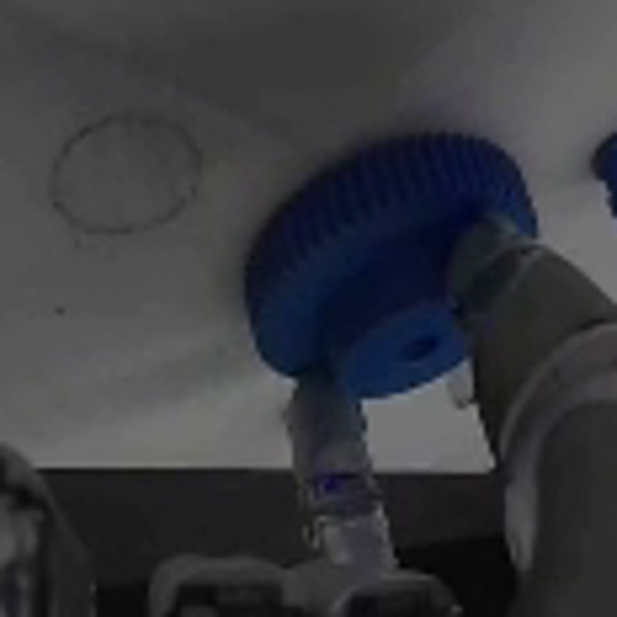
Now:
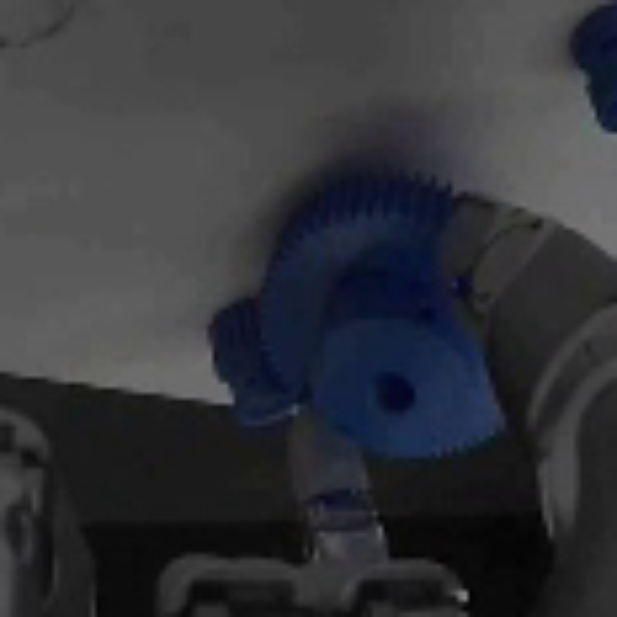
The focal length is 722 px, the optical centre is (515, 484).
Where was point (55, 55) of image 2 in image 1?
[169, 233]
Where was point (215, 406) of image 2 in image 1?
[287, 473]
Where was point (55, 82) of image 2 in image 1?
[169, 252]
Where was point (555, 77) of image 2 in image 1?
[580, 187]
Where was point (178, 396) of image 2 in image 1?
[256, 469]
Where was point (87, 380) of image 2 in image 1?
[179, 465]
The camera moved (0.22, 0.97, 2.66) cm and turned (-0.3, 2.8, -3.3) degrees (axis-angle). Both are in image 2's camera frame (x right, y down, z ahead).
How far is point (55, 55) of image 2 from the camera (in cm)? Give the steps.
Same point in image 1: (169, 233)
Lens distortion: too large to triangulate
Depth ≈ 8.2 cm
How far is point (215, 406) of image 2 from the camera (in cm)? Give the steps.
Same point in image 1: (287, 473)
Lens distortion: too large to triangulate
Depth ≈ 20.5 cm
